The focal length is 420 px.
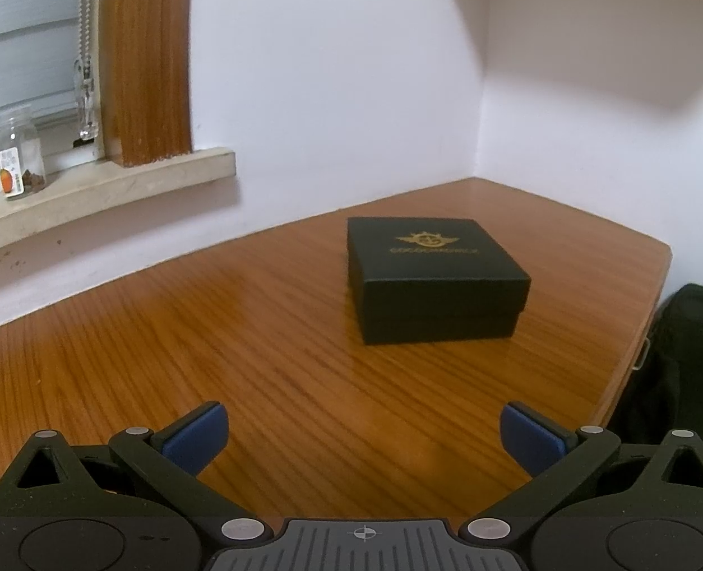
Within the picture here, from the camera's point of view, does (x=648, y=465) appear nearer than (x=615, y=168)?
Yes

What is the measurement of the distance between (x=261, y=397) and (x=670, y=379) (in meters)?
0.51

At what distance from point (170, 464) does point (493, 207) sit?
651 mm

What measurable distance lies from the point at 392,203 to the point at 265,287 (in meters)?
0.30

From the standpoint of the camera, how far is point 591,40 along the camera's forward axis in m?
0.55

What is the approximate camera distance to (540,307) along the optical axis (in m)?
0.38

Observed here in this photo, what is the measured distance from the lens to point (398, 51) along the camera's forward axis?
555 mm

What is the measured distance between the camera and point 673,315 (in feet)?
1.72

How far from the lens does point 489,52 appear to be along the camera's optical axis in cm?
70.0

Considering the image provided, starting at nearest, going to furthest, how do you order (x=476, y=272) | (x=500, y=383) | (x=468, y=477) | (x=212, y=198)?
(x=468, y=477) → (x=500, y=383) → (x=476, y=272) → (x=212, y=198)

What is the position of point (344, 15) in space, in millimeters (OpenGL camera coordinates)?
(-12, 353, -466)

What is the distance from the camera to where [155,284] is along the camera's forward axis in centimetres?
39.3

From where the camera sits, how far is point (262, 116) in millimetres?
456

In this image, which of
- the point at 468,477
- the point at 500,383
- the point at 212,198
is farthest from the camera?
the point at 212,198

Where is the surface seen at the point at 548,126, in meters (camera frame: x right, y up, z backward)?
(0.362, 0.299, -0.677)

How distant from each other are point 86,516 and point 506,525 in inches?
2.88

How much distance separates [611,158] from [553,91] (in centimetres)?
16.2

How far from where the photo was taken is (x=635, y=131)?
1.840 feet

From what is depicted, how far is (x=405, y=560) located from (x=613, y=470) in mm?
55

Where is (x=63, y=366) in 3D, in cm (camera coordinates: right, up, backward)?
(-23.3, -6.3, -27.6)

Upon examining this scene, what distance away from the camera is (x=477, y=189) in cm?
74.1

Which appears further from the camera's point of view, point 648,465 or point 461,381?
point 461,381

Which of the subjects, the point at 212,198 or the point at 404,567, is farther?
the point at 212,198
